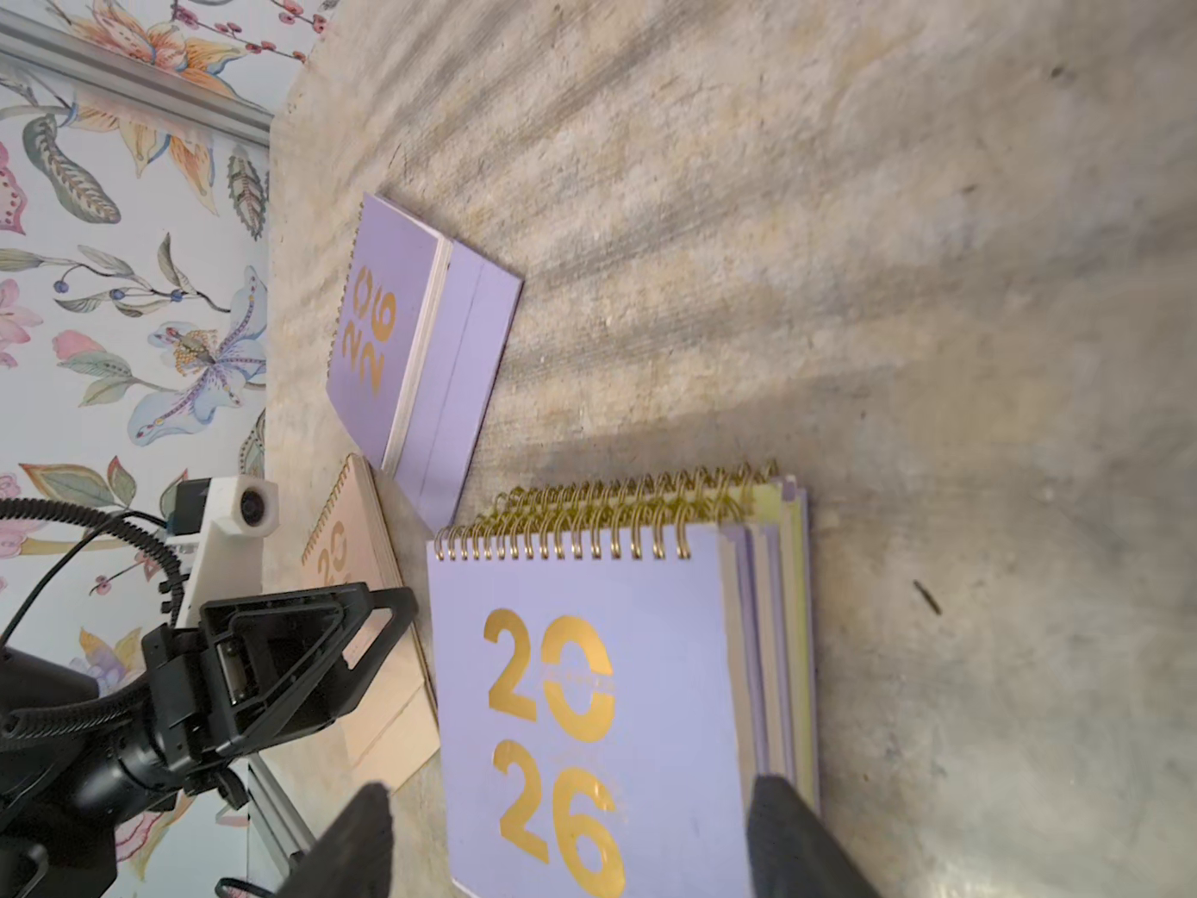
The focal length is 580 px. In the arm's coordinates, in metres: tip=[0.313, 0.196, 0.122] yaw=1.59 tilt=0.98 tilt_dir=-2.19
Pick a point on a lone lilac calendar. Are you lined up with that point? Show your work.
Lone lilac calendar: at (394, 333)
Where the gripper would land, going straight down: (859, 702)
Offset right in the image ≈ -0.285 m
Offset up in the image ≈ 0.166 m
Image right, in the arm's axes = (cos(yaw), sin(yaw)) = (cos(1.59), sin(1.59)) = (-0.019, 1.000)
Image up, in the arm's axes = (-sin(yaw), cos(yaw)) = (-1.000, -0.019)
Move = offset right × image right + offset up × image up = -0.285 × (-0.019, 1.000) + 0.166 × (-1.000, -0.019) = (-0.161, -0.288) m
Target = tip + move = (0.313, 0.196) + (-0.161, -0.288) = (0.152, -0.092) m
Length of the move = √((-0.161)² + (-0.288)²) = 0.330 m
Lined up (within 0.02 m)? 0.330 ≥ 0.02, so no
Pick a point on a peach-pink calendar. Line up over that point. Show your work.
Peach-pink calendar: at (349, 537)
Where the gripper would land, going straight down: (859, 702)
Offset right in the image ≈ -0.367 m
Offset up in the image ≈ 0.039 m
Image right, in the arm's axes = (cos(yaw), sin(yaw)) = (cos(1.59), sin(1.59)) = (-0.019, 1.000)
Image up, in the arm's axes = (-sin(yaw), cos(yaw)) = (-1.000, -0.019)
Move = offset right × image right + offset up × image up = -0.367 × (-0.019, 1.000) + 0.039 × (-1.000, -0.019) = (-0.032, -0.368) m
Target = tip + move = (0.313, 0.196) + (-0.032, -0.368) = (0.281, -0.172) m
Length of the move = √((-0.032)² + (-0.368)²) = 0.369 m
Lined up already (within 0.02 m)? 0.369 ≥ 0.02, so no
